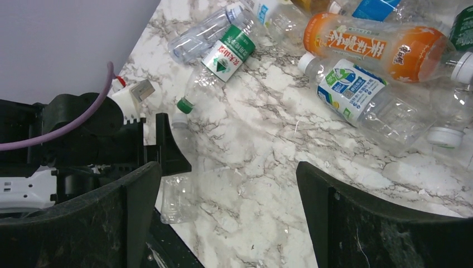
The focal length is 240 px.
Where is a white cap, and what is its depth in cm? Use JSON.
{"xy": [445, 138], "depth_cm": 27.7}
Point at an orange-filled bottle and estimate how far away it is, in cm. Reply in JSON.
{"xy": [409, 50], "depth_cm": 26.8}
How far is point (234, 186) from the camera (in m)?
0.441
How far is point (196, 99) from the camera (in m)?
0.523
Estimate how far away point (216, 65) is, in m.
0.449
